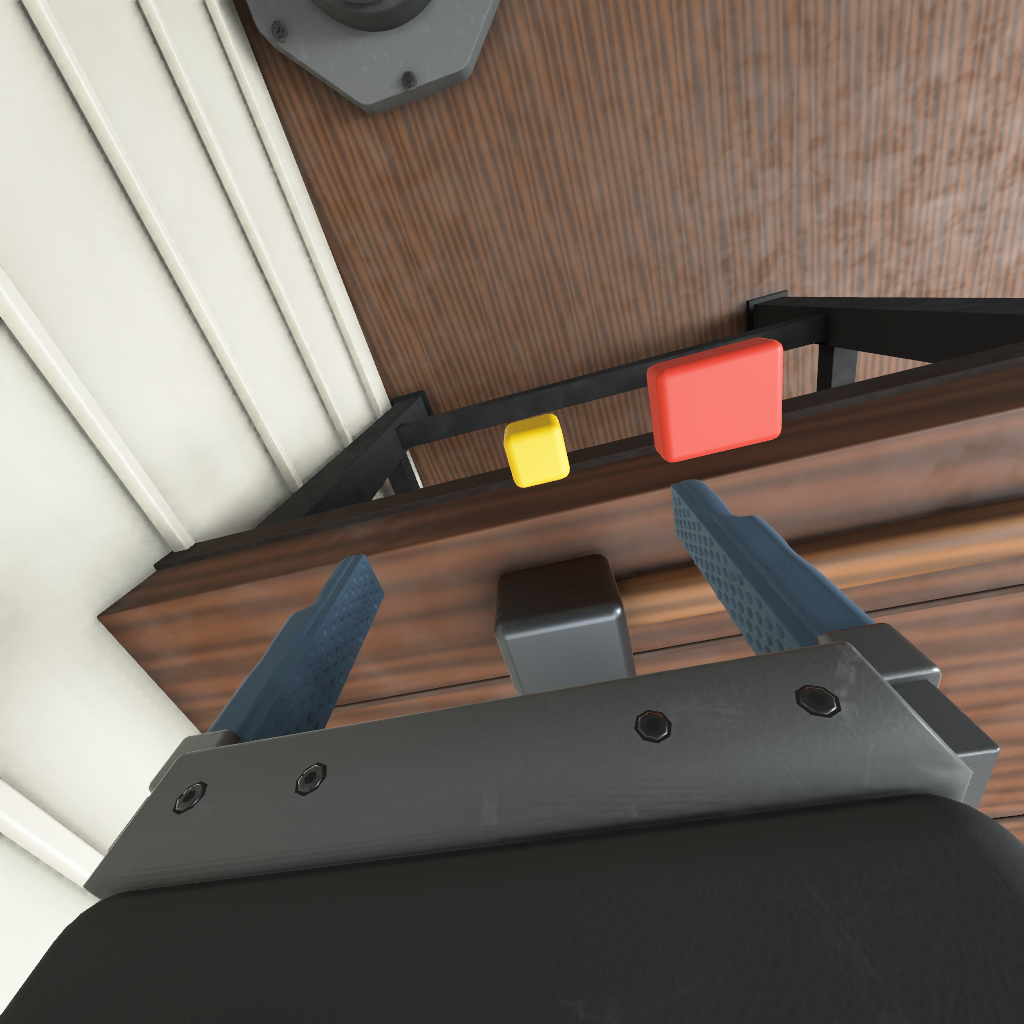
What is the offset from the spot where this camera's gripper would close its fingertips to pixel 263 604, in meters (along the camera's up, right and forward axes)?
(-0.055, -0.180, 0.149)

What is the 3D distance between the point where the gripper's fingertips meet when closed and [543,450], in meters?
0.072

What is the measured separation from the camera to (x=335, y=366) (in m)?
0.777

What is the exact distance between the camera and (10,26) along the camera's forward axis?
348 mm

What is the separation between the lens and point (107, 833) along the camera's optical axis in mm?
290

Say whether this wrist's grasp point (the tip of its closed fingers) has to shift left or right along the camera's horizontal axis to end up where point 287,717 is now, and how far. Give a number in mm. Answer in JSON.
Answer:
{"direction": "left", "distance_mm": 56}

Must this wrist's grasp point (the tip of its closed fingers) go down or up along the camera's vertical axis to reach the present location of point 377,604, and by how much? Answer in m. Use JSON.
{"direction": "down", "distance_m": 0.023}

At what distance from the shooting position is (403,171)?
0.812 meters

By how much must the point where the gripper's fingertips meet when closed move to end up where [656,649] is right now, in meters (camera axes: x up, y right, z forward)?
(-0.091, 0.106, 0.162)

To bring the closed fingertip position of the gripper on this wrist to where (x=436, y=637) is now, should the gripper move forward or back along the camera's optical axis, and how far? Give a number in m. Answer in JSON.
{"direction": "forward", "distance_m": 0.161}

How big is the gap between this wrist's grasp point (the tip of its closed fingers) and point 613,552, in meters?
0.142

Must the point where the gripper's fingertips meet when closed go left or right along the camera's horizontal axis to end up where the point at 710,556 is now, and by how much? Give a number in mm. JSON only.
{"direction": "right", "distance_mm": 52}

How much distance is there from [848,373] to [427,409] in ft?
2.708

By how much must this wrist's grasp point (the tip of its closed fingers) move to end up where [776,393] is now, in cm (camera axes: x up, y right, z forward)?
(6.9, 12.7, 5.3)

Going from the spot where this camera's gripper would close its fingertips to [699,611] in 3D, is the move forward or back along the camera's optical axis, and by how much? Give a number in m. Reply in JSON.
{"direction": "forward", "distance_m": 0.111}

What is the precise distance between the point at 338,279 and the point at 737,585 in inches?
39.86

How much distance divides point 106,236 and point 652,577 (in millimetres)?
562

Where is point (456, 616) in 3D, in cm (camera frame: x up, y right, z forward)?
(-7.5, -4.0, 30.6)

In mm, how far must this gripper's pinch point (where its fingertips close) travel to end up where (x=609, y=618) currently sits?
101

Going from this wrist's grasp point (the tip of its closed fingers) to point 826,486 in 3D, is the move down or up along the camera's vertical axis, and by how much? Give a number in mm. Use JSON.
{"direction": "up", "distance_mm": 27}
